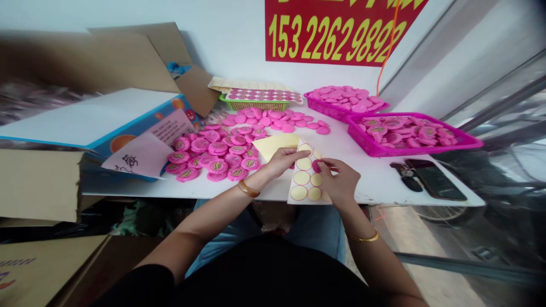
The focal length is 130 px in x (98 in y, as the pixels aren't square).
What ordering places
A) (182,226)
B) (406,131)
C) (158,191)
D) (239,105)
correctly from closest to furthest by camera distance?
(182,226)
(158,191)
(406,131)
(239,105)

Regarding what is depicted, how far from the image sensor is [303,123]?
61.4 cm

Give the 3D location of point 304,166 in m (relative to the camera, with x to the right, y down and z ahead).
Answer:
(0.065, 0.043, 0.311)

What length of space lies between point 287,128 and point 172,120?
39.1cm

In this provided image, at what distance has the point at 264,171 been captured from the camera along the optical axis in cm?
29.2

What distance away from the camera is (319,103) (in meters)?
0.670

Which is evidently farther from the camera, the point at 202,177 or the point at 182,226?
the point at 202,177

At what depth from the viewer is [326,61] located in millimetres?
667

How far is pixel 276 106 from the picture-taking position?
2.180 ft

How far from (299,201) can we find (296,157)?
0.423 feet

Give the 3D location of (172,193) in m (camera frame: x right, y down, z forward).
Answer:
(-0.276, 0.144, 0.356)

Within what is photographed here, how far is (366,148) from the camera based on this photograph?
479mm

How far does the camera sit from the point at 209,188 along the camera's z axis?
1.192 ft

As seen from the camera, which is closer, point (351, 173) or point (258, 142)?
point (351, 173)

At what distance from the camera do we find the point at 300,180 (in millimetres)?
298

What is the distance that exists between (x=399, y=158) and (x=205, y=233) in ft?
2.102

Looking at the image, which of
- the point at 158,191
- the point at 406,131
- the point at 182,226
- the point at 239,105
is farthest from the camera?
the point at 239,105

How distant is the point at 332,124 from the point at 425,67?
548 mm

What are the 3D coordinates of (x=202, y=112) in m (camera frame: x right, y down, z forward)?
(-0.313, -0.227, 0.572)

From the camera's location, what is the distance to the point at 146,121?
32.9 cm

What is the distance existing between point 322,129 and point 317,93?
0.275m

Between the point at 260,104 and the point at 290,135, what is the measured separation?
0.402m

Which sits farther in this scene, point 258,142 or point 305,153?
point 258,142
